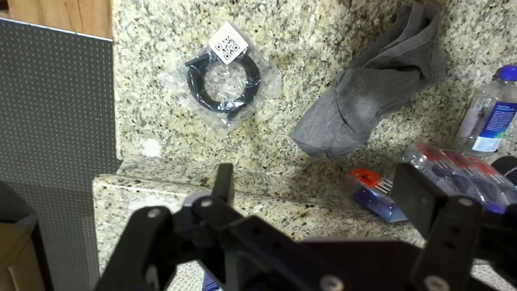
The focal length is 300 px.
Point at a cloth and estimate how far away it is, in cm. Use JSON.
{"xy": [355, 105], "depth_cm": 51.2}
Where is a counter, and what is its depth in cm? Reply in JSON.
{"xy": [299, 24], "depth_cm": 51.7}
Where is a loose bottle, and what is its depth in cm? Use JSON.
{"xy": [490, 117], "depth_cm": 55.4}
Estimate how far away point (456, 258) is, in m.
0.08
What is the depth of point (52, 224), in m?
1.88
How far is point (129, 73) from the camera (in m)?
0.55
